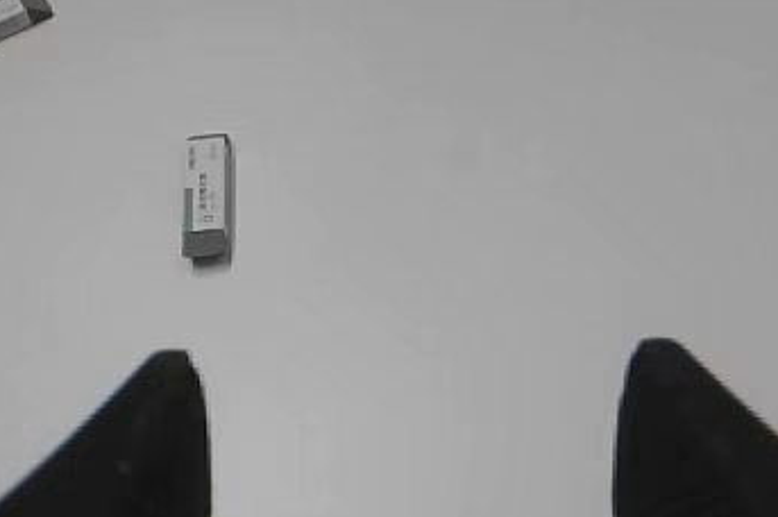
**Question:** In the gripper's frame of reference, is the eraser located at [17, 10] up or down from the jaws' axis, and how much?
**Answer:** The up/down offset of the eraser located at [17, 10] from the tool axis, in the gripper's own frame, is 53 mm down.

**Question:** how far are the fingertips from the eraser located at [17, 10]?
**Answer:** The fingertips are 419 mm from the eraser located at [17, 10].

